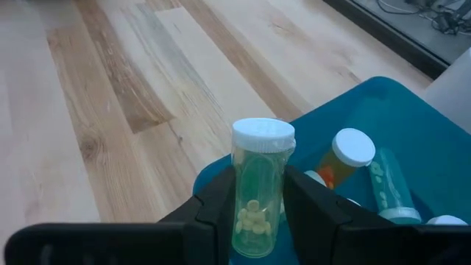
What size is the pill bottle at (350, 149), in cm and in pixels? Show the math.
Actual span ≈ 4.2 cm
Edge pixels: (318, 173), (368, 137)
Span in the image = √((368 − 318)² + (173 − 137)²) = 62 px
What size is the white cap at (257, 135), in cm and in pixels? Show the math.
Actual span ≈ 2.5 cm
Edge pixels: (232, 135), (294, 135)
Span in the image = 294 − 232 = 62 px
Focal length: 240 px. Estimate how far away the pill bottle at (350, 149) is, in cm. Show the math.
Distance from the camera = focal length × actual span ÷ span in the image = 240 × 4.2 ÷ 62 = 16.3 cm
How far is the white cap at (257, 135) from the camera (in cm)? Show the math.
Distance from the camera = focal length × actual span ÷ span in the image = 240 × 2.5 ÷ 62 = 9.7 cm
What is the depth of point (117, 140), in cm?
21.1
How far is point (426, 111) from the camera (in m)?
0.194
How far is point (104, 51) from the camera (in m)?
0.276
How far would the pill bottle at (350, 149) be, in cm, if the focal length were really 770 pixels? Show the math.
Distance from the camera = focal length × actual span ÷ span in the image = 770 × 4.2 ÷ 62 = 52.2 cm
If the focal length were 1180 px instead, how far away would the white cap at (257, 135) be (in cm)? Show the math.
Distance from the camera = focal length × actual span ÷ span in the image = 1180 × 2.5 ÷ 62 = 47.6 cm
